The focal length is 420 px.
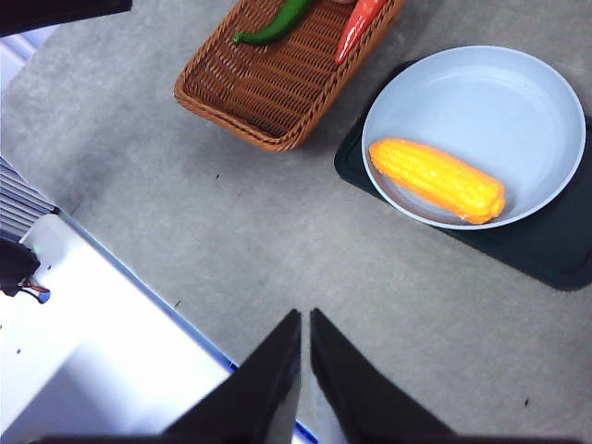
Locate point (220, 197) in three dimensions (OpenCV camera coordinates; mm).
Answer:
(-100, -28, 504)

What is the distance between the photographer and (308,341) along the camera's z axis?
0.40m

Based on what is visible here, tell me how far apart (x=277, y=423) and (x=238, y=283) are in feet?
1.25

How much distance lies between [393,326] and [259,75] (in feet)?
1.18

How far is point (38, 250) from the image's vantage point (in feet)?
1.83

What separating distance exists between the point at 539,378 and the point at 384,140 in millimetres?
250

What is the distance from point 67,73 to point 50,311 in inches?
16.02

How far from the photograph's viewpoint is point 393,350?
0.38 metres

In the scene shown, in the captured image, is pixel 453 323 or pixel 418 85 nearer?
pixel 453 323

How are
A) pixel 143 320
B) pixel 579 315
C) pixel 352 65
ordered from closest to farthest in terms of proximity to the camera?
pixel 579 315, pixel 352 65, pixel 143 320

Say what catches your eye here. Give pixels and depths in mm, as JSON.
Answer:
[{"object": "green pepper", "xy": [273, 26], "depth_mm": 535}, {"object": "plate", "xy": [499, 103], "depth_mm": 427}]

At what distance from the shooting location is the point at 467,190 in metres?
0.36

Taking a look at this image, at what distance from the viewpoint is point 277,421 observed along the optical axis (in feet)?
0.26

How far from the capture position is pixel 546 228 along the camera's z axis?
37.5 cm

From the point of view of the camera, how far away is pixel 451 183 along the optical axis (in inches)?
14.54

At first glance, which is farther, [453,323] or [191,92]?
[191,92]

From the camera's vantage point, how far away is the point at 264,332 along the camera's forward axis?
42.4 cm

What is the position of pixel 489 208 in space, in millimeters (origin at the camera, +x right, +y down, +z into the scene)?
(158, -10, 356)
